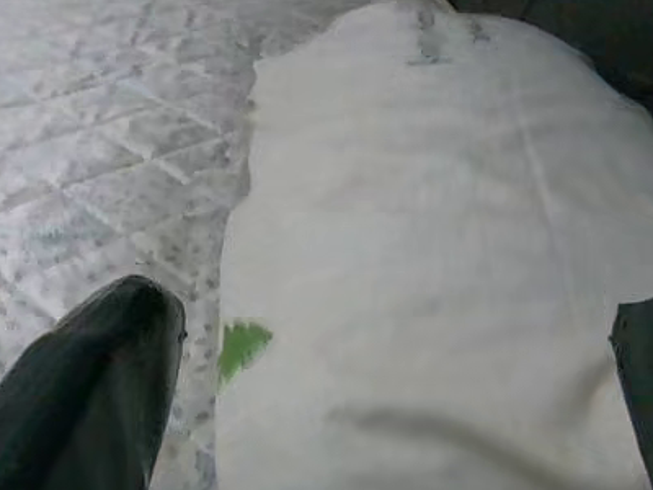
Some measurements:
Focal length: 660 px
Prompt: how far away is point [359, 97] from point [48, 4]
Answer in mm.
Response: I get 780 mm.

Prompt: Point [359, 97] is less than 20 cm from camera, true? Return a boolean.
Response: False

